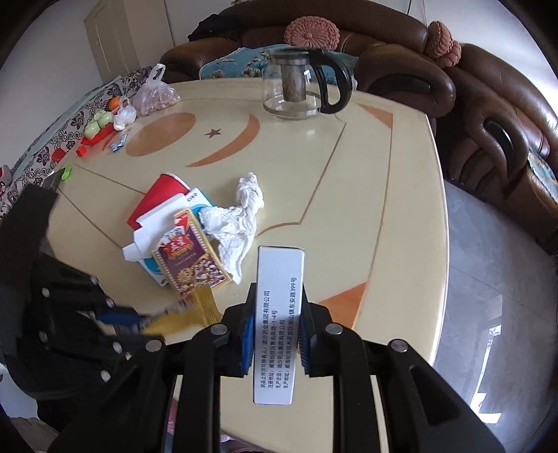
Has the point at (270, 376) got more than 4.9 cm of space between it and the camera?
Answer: yes
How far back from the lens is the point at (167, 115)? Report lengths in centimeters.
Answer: 50.3 cm
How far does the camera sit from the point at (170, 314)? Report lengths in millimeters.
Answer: 157 mm
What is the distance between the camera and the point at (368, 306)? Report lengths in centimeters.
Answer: 20.9 cm
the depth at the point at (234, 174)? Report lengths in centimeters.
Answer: 32.7 cm
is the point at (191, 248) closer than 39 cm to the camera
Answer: yes
